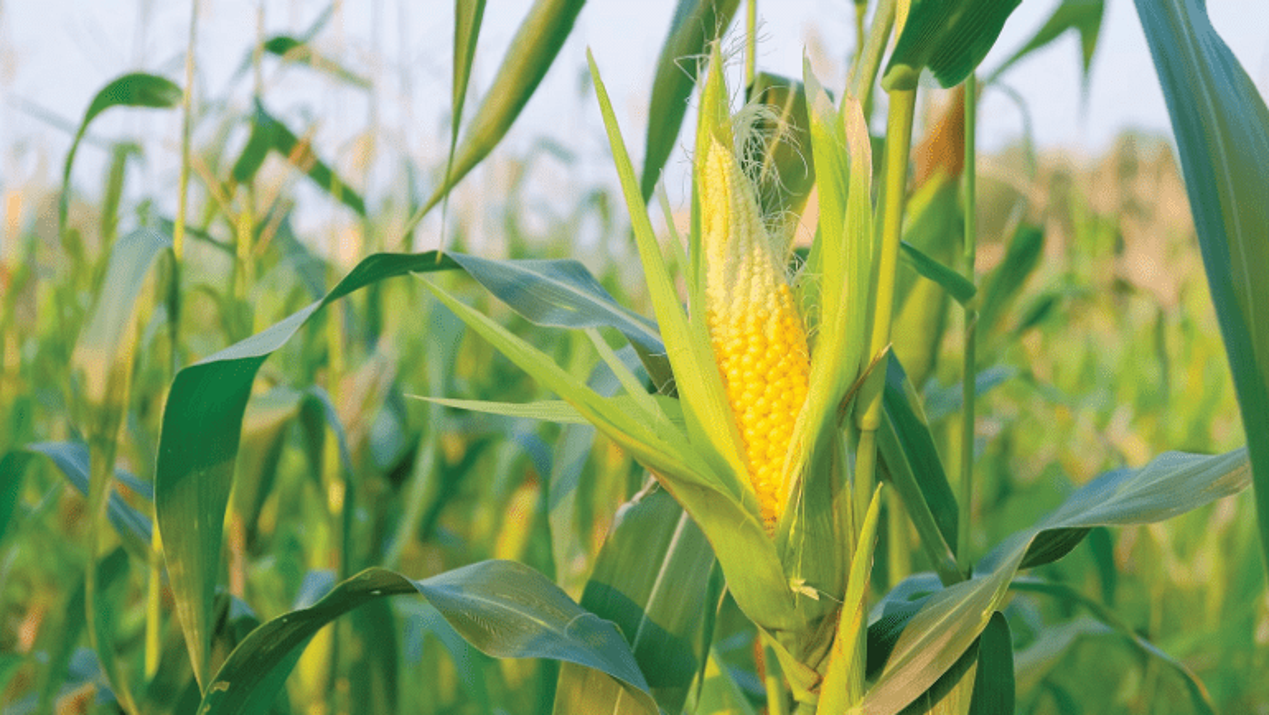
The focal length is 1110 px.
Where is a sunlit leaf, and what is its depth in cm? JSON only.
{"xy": [1001, 567], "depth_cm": 44.0}
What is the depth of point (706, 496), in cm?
40.1
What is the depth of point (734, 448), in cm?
41.9
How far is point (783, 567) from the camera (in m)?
0.421
